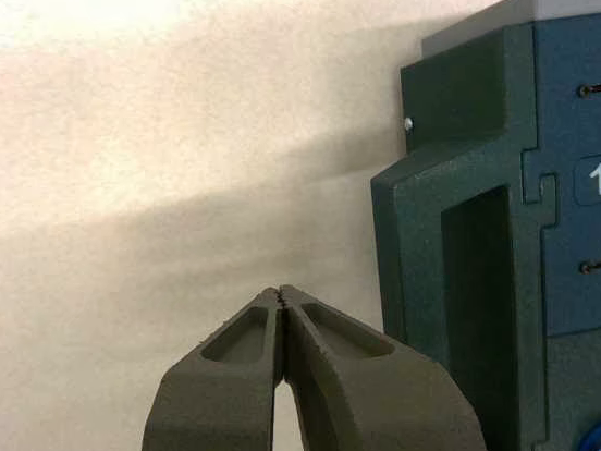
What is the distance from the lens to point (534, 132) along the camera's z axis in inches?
6.08

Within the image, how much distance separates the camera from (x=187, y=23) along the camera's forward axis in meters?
0.208

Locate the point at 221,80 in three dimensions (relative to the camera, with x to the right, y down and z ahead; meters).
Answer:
(-0.037, -0.067, 0.215)

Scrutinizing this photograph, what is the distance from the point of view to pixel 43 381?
0.712 ft

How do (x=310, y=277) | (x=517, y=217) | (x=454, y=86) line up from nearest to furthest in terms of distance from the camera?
1. (x=517, y=217)
2. (x=454, y=86)
3. (x=310, y=277)

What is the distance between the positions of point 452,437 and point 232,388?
3.4 cm

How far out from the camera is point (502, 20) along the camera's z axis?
0.535 feet

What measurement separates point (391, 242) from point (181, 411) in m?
0.100

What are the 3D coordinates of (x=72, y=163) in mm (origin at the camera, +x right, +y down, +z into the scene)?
(-105, -28, 206)

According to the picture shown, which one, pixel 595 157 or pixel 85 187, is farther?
pixel 85 187

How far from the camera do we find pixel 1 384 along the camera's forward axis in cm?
21.3

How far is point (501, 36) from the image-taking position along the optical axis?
15.0cm

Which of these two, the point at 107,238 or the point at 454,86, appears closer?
the point at 454,86

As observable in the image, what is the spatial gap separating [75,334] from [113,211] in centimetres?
6.3

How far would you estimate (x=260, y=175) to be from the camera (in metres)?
0.225

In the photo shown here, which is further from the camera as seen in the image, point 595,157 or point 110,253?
point 110,253

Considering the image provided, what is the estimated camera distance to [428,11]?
0.231 metres

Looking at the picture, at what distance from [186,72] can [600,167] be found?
164 millimetres

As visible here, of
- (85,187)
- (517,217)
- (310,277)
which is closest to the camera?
(517,217)

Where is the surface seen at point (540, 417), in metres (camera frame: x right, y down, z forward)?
(0.081, 0.066, 0.170)

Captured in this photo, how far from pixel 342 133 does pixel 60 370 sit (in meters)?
0.179

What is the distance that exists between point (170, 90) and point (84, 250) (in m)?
0.085

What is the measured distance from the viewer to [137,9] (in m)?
0.203
